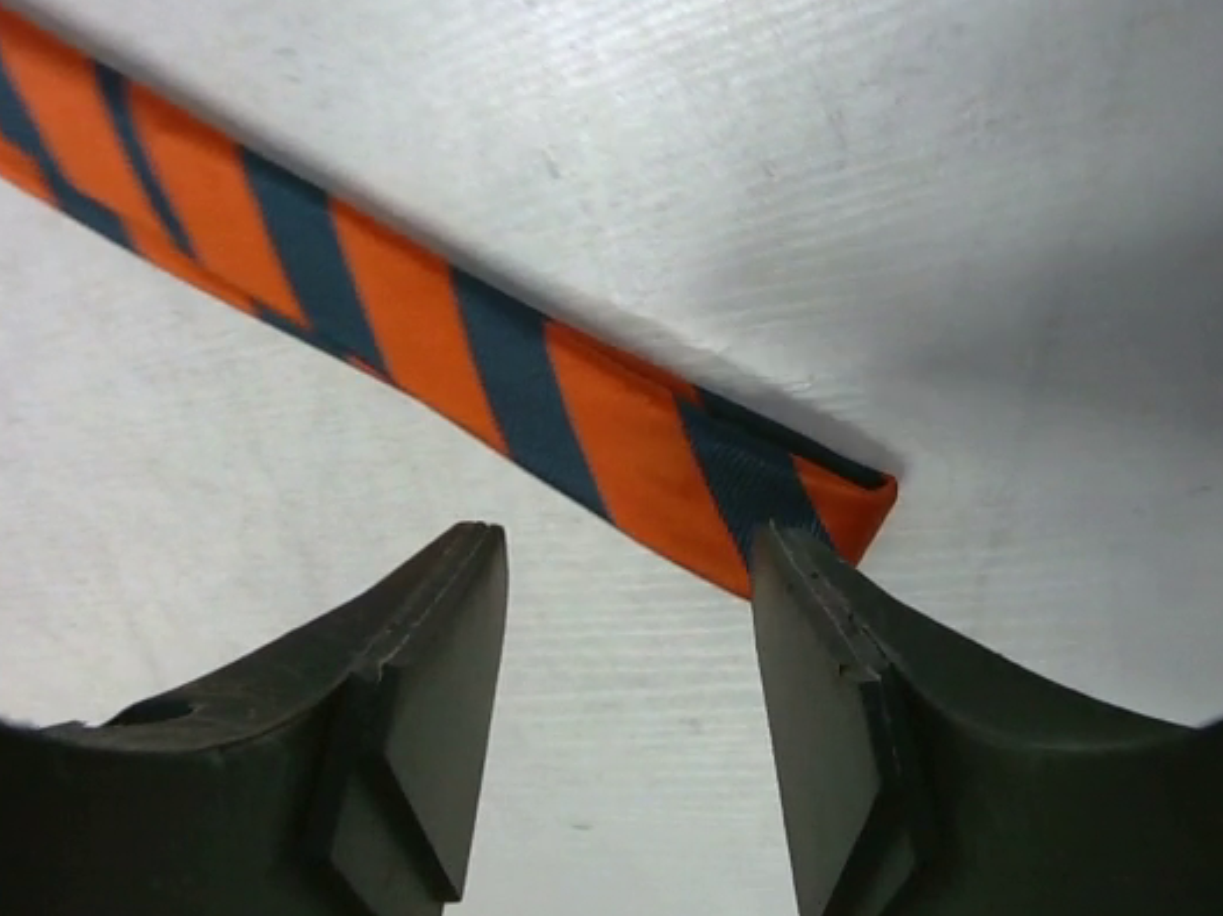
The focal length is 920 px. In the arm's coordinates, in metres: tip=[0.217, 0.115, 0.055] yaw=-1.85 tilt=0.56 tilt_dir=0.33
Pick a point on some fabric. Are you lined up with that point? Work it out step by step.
Fabric: at (647, 449)
Going straight down, the gripper lands at: (690, 422)
Gap right in the image ≈ -0.009 m
Gap up in the image ≈ -0.007 m
Image right, in the arm's axes = (cos(yaw), sin(yaw)) = (cos(-1.85), sin(-1.85)) = (-0.276, -0.961)
Image up, in the arm's axes = (-sin(yaw), cos(yaw)) = (0.961, -0.276)
Move = gap right × image right + gap up × image up = -0.009 × (-0.276, -0.961) + (-0.007) × (0.961, -0.276) = (-0.004, 0.011) m
Target = tip + move = (0.217, 0.115) + (-0.004, 0.011) = (0.213, 0.126) m
Distance to move = √((-0.004)² + 0.011²) = 0.012 m
Lined up (within 0.02 m)? 0.012 < 0.02, so yes
